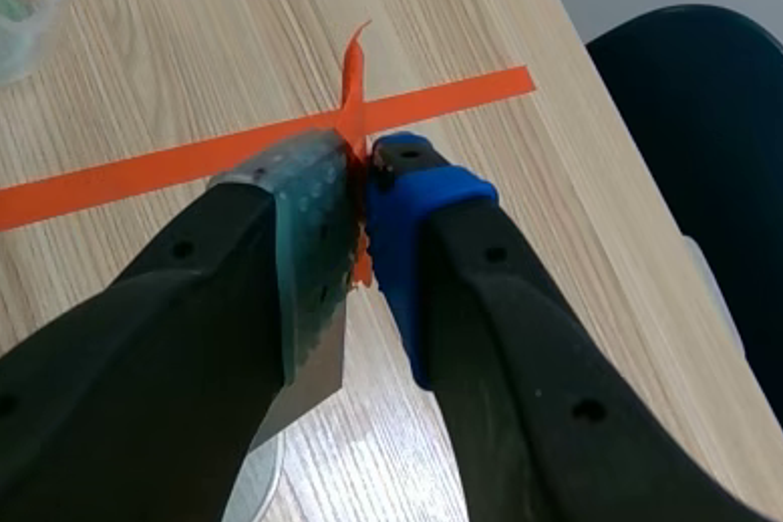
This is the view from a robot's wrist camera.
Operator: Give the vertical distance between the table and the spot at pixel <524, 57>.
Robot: 0.0 cm
